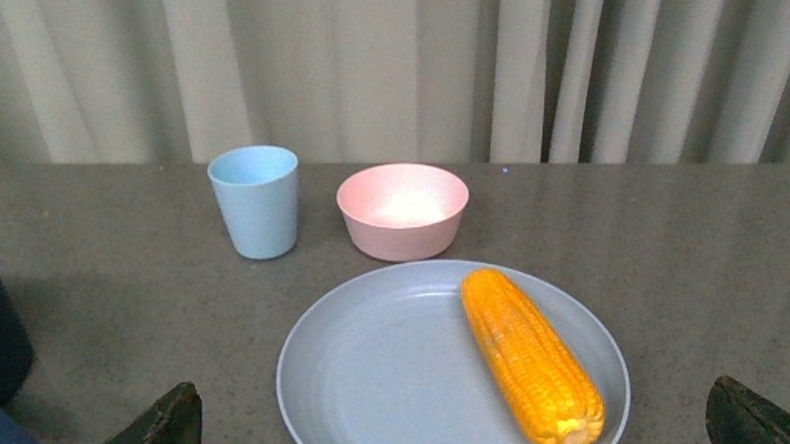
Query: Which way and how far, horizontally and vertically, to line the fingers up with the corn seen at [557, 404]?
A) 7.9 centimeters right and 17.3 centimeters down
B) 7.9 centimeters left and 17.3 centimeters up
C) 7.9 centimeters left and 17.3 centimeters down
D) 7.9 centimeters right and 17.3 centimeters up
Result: A)
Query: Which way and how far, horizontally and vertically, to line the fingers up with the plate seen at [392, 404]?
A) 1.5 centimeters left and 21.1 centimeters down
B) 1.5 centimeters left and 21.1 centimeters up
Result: A)
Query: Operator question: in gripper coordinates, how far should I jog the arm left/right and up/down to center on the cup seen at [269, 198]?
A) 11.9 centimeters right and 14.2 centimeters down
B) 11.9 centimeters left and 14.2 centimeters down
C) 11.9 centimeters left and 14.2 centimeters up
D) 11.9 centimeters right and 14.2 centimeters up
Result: B)
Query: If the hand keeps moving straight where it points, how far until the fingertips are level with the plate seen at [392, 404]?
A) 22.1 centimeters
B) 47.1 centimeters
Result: A)
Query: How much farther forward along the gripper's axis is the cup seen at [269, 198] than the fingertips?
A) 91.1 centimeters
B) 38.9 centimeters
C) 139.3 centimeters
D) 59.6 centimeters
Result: B)
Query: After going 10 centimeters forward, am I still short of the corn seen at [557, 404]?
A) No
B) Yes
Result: B)
